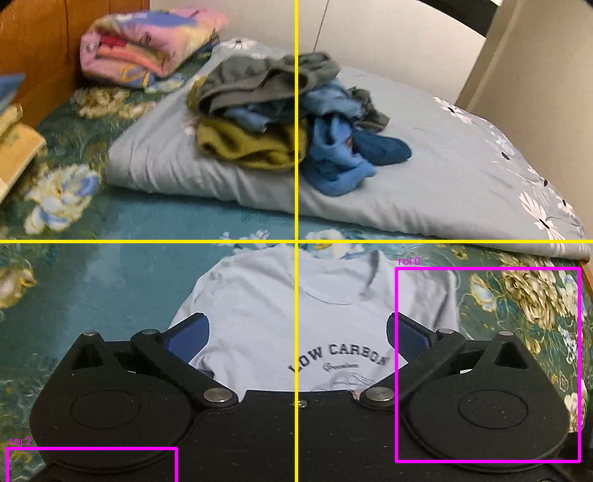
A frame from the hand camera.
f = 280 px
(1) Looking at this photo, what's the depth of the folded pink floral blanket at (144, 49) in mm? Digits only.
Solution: 624
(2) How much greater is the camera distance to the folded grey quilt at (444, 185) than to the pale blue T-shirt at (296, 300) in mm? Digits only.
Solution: 199
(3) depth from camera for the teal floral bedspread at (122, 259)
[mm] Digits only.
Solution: 350
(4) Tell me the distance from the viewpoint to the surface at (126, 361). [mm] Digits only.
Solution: 79
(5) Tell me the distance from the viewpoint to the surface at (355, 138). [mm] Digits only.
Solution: 493
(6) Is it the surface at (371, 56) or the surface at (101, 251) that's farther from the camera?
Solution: surface at (371, 56)
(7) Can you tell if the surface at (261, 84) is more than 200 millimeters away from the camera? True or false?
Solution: True.
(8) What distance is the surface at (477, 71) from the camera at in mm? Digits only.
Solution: 2348
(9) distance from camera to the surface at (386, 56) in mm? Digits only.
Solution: 1326
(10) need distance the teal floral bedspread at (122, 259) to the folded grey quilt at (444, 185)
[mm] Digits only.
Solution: 662
